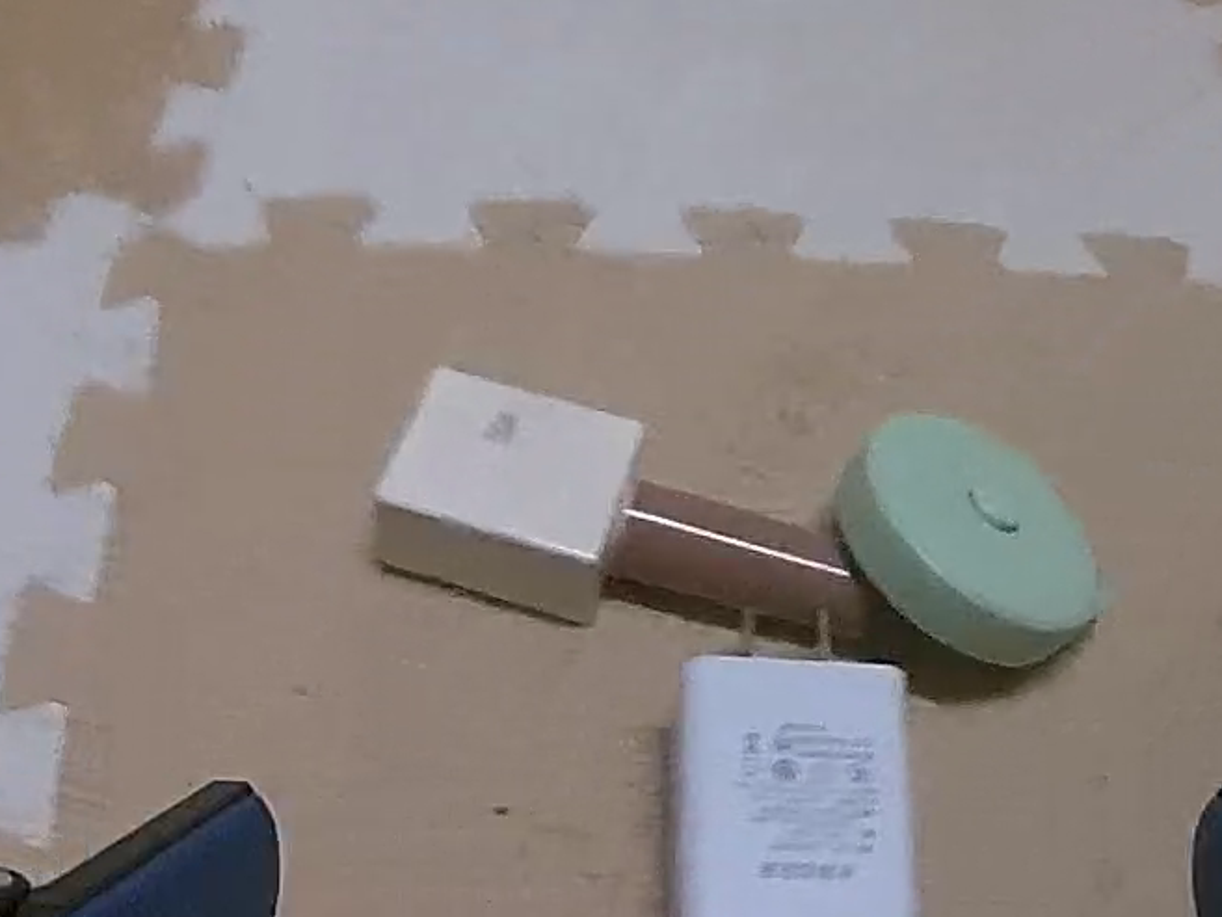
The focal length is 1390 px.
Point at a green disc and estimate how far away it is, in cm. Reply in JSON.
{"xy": [969, 538], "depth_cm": 23.0}
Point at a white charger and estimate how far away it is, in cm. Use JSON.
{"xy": [793, 824], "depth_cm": 19.6}
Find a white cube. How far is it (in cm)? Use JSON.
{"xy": [506, 491], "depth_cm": 22.9}
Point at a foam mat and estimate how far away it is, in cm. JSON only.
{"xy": [551, 8], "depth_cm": 34.8}
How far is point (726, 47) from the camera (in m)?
0.347
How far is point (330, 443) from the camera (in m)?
0.255
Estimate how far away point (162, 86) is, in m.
0.313
